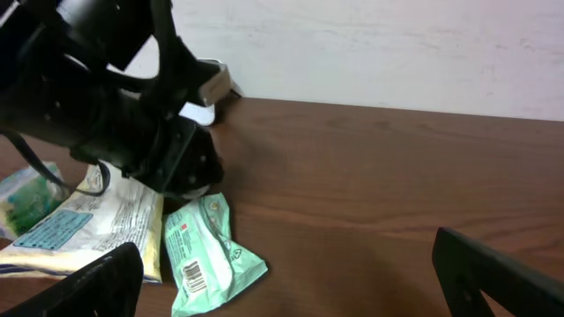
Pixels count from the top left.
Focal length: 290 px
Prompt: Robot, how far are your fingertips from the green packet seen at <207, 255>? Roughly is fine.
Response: Roughly 163 mm

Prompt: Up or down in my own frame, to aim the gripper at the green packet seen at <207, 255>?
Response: Down

